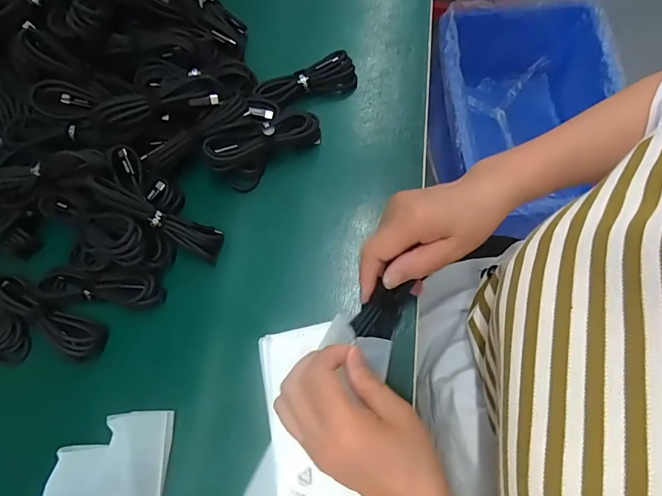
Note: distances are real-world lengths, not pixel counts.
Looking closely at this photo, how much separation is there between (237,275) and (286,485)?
17.9cm

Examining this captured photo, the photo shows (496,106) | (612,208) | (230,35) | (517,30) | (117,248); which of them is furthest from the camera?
(496,106)

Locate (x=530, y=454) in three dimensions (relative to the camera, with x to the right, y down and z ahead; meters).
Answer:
(0.093, 0.096, 0.191)

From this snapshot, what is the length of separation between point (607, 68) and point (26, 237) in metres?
1.273

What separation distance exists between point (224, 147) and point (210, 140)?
0.044 feet

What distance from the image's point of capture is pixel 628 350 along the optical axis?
7.09 inches

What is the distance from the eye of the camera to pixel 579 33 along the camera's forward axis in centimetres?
119.9

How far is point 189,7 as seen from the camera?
40.8cm

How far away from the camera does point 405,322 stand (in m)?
0.346

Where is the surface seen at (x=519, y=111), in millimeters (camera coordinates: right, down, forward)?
(599, -433, 1301)

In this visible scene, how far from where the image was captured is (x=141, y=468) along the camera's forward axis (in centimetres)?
30.0

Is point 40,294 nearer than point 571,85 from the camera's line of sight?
Yes

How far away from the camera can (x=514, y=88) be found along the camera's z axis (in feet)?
4.302

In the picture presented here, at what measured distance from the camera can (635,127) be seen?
0.329 metres

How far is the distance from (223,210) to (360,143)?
0.491 ft

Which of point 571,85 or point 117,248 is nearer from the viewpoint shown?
point 117,248

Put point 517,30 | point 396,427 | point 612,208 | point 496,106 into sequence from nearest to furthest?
point 612,208 → point 396,427 → point 517,30 → point 496,106

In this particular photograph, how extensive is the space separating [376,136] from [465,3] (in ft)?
3.056

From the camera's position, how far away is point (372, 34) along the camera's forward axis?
444mm

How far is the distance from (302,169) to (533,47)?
46.13 inches

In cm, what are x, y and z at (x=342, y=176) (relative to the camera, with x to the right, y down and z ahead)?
(1.1, -6.9, 39.7)

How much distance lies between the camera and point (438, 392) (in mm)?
351

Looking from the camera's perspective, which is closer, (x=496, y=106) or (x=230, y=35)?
(x=230, y=35)
